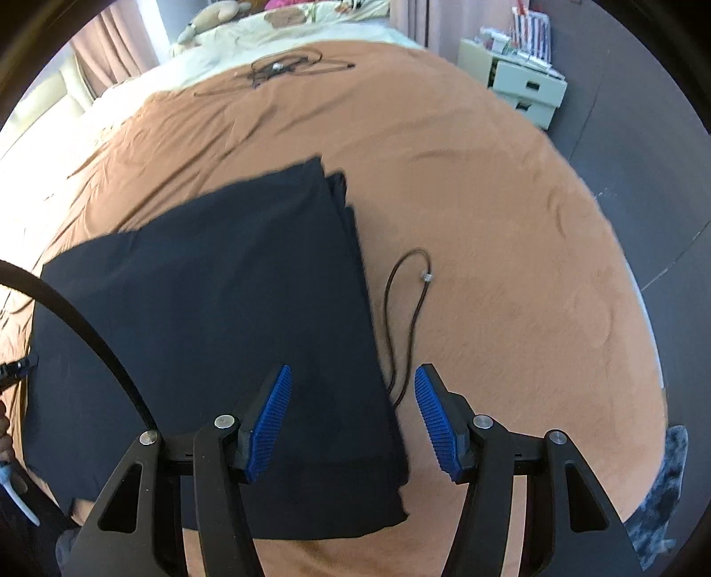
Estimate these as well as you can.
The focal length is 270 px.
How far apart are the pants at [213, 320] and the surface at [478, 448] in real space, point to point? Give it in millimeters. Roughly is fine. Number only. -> 180
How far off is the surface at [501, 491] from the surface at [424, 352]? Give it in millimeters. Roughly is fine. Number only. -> 149
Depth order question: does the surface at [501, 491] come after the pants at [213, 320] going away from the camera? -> No.
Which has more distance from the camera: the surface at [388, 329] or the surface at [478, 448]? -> surface at [388, 329]
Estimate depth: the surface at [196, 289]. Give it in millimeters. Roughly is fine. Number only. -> 193
